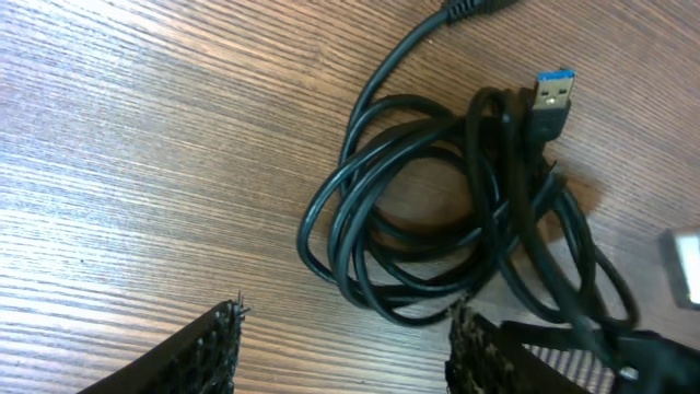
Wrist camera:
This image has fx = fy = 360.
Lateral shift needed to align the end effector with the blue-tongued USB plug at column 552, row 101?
Right: 8.2 cm
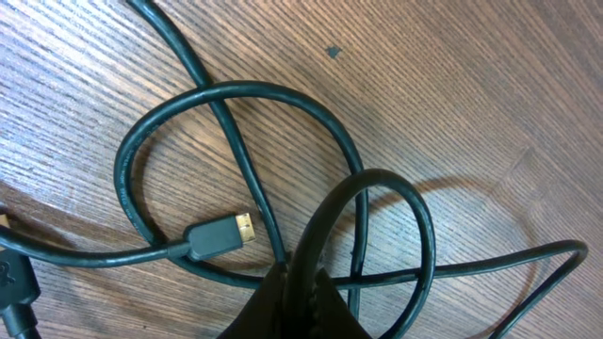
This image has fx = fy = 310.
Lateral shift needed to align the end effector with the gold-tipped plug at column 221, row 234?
Left: 3.2 cm
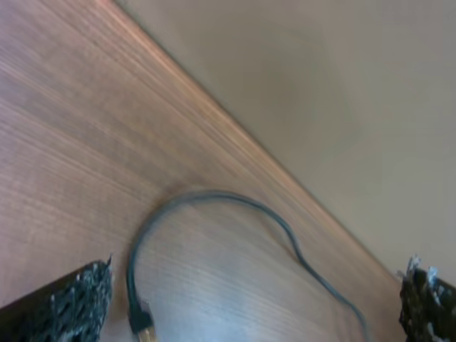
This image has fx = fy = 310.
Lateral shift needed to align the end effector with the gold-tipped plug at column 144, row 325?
Left: 8.5 cm
